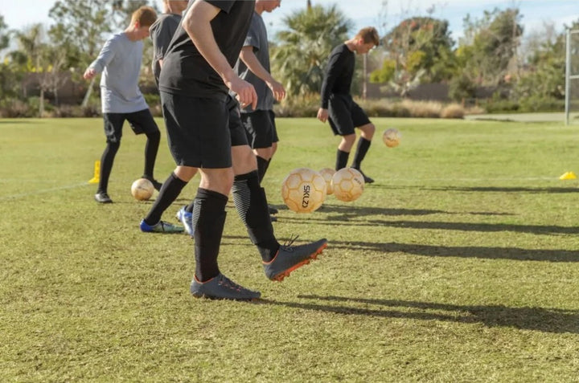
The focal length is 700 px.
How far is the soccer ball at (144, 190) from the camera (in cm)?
773.4
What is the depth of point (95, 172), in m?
9.984
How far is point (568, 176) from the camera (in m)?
9.797
